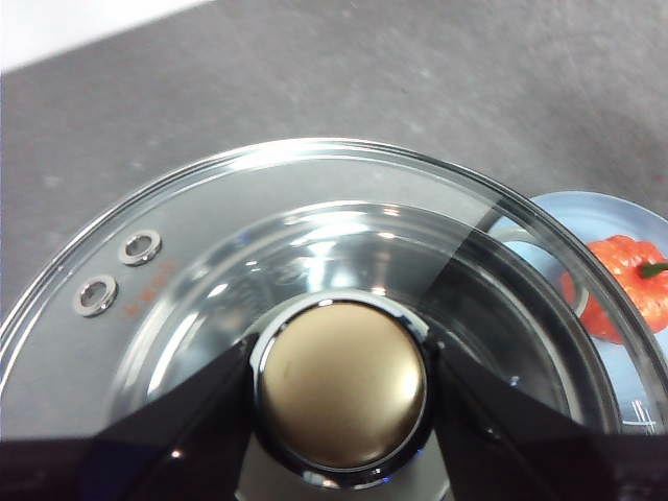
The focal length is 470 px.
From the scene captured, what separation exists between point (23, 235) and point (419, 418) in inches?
18.31

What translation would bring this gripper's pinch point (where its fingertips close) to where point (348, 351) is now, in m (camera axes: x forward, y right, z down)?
(-0.025, 0.001, -0.004)

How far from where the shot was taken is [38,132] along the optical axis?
0.513 m

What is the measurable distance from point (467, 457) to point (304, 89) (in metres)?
0.503

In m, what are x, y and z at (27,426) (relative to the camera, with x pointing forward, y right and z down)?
(0.150, -0.099, 0.055)

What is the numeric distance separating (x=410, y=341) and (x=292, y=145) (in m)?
0.113

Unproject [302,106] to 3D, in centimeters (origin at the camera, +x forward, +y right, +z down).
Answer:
(53.0, -4.4, -16.1)

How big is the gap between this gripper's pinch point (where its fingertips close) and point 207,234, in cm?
7.6

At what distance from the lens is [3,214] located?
1.498 ft

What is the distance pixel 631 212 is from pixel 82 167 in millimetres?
538

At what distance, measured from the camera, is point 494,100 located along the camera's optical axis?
1.752 ft

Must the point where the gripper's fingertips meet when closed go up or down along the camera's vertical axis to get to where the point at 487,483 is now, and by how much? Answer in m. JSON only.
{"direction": "down", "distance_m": 0.019}

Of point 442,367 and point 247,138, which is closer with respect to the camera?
point 442,367

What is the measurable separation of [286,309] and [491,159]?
425 millimetres

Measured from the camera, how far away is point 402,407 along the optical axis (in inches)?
4.05

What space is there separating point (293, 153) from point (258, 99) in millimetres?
374

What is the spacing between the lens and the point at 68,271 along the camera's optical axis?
0.169m

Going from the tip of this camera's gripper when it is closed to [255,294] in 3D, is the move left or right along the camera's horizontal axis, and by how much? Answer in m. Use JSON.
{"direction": "left", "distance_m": 0.032}

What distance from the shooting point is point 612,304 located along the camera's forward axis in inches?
6.50

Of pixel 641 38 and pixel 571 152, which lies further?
pixel 641 38

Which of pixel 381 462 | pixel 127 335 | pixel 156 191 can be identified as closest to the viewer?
pixel 381 462

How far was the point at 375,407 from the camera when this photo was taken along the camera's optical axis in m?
0.103

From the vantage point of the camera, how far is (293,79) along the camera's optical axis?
55.3 centimetres

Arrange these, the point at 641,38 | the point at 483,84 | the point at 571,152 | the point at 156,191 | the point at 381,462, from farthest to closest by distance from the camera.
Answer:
the point at 641,38 → the point at 483,84 → the point at 571,152 → the point at 156,191 → the point at 381,462

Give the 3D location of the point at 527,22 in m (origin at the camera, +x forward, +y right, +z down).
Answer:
(0.609, 0.237, -0.292)

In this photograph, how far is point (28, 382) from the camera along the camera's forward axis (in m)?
0.154
